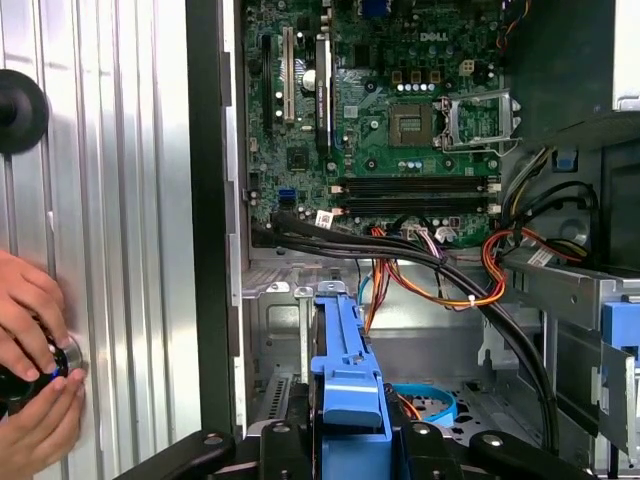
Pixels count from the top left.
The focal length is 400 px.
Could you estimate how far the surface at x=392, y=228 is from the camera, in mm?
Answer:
About 373 millimetres.
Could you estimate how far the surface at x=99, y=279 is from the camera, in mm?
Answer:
About 413 millimetres.
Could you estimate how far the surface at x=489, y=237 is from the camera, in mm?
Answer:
About 360 millimetres.
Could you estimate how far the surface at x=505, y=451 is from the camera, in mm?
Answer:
About 100 millimetres.
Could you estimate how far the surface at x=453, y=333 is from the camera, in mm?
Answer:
About 411 millimetres.
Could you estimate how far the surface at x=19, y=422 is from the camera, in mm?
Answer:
About 365 millimetres.
